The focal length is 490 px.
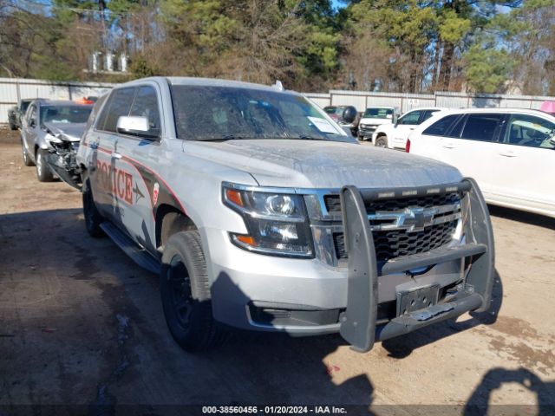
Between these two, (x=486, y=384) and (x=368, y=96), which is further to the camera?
(x=368, y=96)

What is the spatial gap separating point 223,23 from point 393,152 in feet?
89.0

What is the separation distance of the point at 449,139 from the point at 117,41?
118ft

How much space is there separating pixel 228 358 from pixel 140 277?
189 cm

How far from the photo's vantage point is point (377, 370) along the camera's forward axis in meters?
3.37

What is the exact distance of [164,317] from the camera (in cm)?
396

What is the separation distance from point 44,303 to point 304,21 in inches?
1146

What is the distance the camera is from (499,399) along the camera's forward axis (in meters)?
3.11

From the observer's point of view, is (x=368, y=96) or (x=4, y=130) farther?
(x=368, y=96)

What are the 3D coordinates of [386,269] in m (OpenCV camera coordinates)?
(0.61, 0.35, 2.75)

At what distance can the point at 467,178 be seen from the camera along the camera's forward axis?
3.42 m

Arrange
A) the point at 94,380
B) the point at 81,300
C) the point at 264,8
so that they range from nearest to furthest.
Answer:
the point at 94,380
the point at 81,300
the point at 264,8

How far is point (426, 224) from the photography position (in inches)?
121

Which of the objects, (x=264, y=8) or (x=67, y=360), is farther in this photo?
(x=264, y=8)

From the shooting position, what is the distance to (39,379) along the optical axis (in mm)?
3146

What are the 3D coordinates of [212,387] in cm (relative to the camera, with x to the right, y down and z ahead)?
(-41, 114, 310)

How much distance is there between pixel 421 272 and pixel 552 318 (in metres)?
2.10

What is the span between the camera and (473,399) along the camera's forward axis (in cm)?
310

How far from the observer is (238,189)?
2820mm

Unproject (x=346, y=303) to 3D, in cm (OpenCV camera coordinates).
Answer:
(39, 54, 273)

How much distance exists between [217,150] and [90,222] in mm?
3545

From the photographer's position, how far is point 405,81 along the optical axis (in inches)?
1496

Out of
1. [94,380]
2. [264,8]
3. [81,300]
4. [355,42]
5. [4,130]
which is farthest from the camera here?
[355,42]
